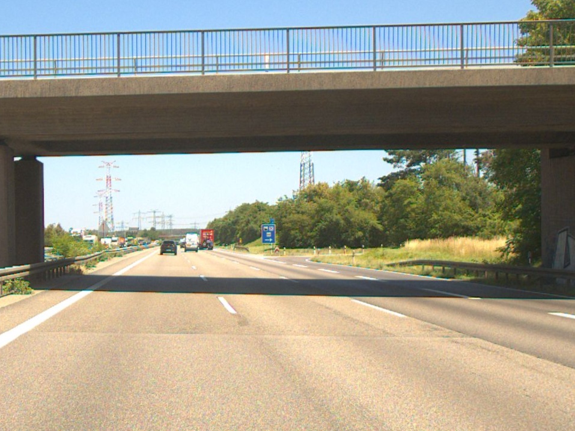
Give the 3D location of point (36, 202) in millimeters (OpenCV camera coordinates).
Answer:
(-9928, -504, 37875)

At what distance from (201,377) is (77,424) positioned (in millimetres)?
3173

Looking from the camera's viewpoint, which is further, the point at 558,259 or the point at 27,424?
the point at 558,259

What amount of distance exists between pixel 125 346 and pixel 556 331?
8562mm

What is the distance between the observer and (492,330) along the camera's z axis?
1861 cm

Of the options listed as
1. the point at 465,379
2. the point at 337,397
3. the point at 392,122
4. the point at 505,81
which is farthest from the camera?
the point at 392,122

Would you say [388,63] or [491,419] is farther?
[388,63]

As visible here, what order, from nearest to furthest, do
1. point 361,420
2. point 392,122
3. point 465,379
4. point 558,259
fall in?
point 361,420 < point 465,379 < point 392,122 < point 558,259

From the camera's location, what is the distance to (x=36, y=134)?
99.2 ft

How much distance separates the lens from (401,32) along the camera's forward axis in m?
28.5

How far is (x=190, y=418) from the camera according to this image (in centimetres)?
832

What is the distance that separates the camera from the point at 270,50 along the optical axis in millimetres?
28370

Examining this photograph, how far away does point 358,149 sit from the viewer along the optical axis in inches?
1533

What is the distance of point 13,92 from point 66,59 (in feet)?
5.98

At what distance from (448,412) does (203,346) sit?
5916 millimetres

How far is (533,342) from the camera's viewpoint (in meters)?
16.3

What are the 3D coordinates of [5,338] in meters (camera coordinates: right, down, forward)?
(-4.41, 1.83, 14.85)

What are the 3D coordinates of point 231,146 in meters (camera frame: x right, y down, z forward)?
(-2.21, -2.56, 37.82)

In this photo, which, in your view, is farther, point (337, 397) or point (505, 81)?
point (505, 81)

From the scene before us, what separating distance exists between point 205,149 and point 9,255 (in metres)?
9.91

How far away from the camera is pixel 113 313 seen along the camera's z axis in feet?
68.3

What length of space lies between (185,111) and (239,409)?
72.2 feet

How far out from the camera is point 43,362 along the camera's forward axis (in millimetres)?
12006
